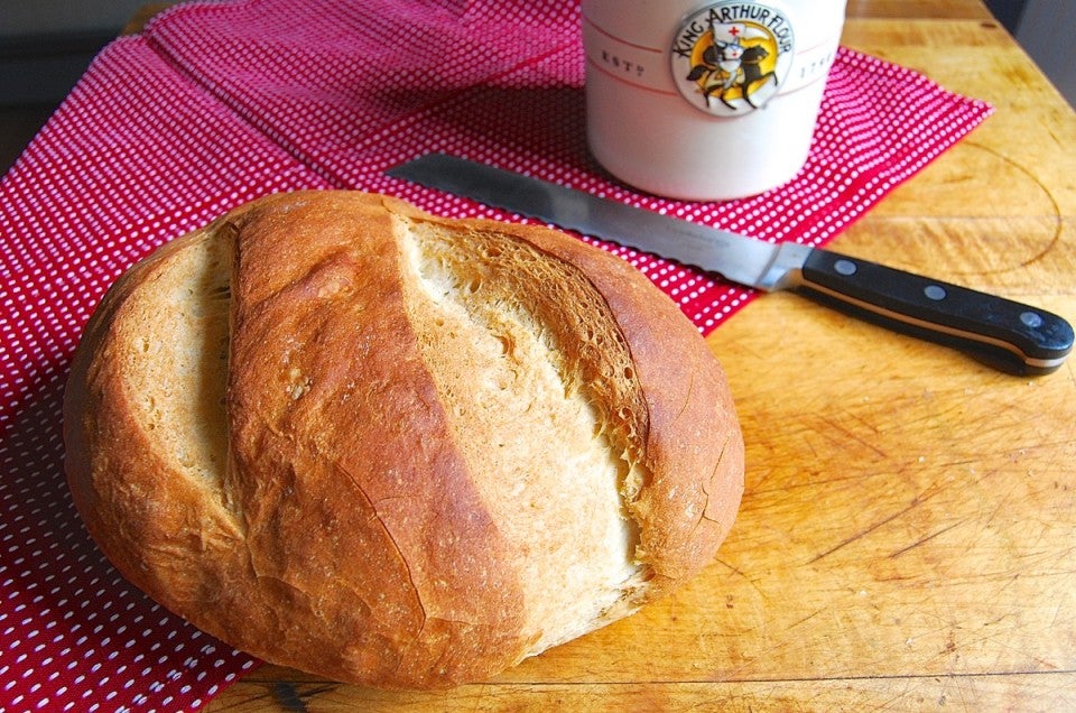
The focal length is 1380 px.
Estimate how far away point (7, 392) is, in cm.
60.8
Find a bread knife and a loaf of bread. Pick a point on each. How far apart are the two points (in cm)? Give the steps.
Bread knife: at (773, 266), depth ≈ 66.0 cm
Loaf of bread: at (395, 437), depth ≈ 47.3 cm
Offset in the image plane ≈ 17.7 cm
Depth offset = 66.0 - 47.3 = 18.7 cm
Straight-line distance = √(offset in the image plane² + depth offset²) = √(17.7² + 18.7²) = 25.7 cm
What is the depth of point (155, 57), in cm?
86.9
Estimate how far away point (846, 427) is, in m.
0.594
